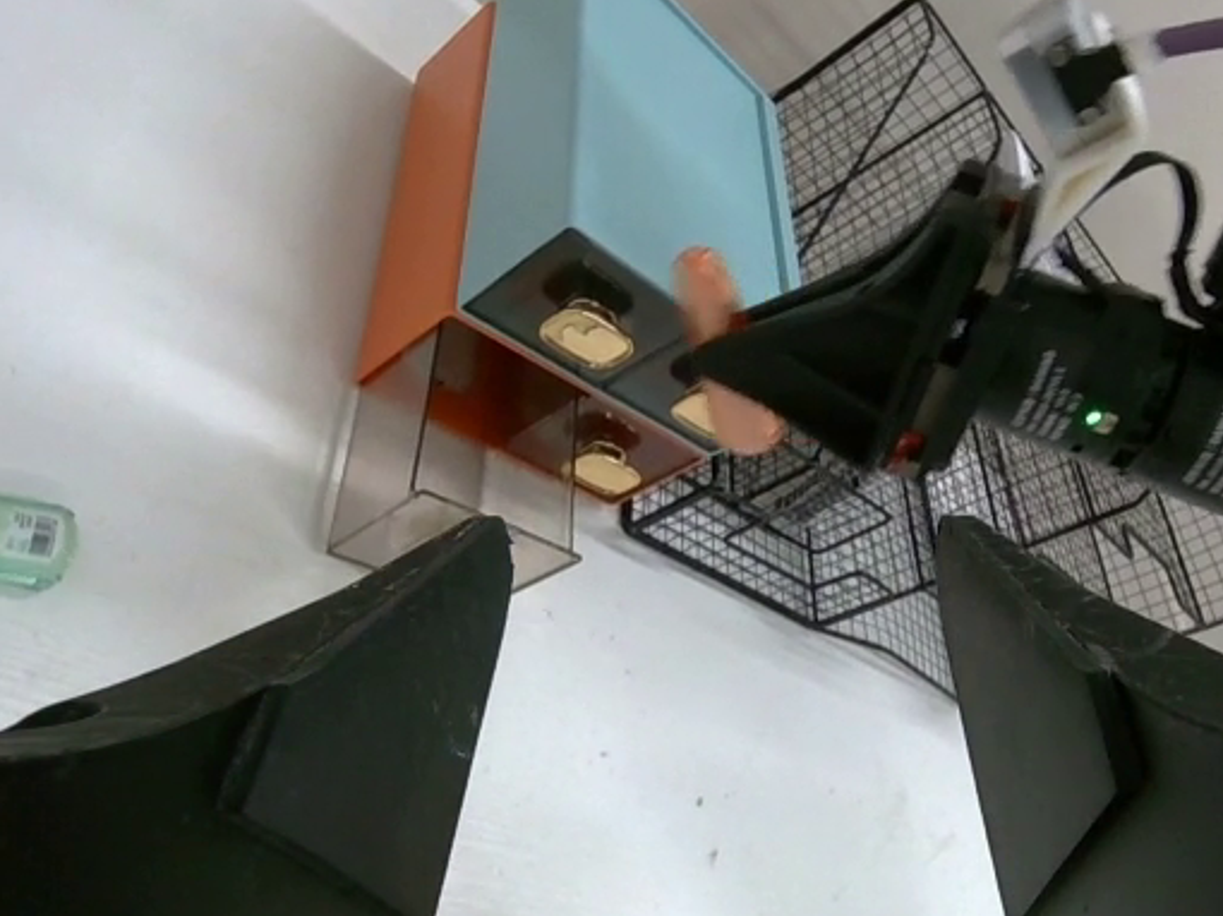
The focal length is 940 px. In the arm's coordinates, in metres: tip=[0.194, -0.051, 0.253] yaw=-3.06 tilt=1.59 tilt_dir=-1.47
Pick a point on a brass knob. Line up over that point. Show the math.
Brass knob: pixel (583, 329)
Spot straight below the gripper: (62, 853)
Gap right in the picture: about 0.068 m
Gap up in the picture: about 0.199 m
Picture right, in the arm's axes = (cos(yaw), sin(yaw)) = (cos(-3.06), sin(-3.06)) = (-0.997, -0.082)
Picture up, in the arm's axes = (-sin(yaw), cos(yaw)) = (0.082, -0.997)
Move = gap right * picture right + gap up * picture up = 0.068 * (-0.997, -0.082) + 0.199 * (0.082, -0.997) = (-0.051, -0.204) m
Goal = tip + move = (0.194, -0.051) + (-0.051, -0.204) = (0.143, -0.255) m
Distance to move = sqrt((-0.051)^2 + (-0.204)^2) = 0.210 m
Already lined up (within 0.02 m)? 0.210 >= 0.02, so no
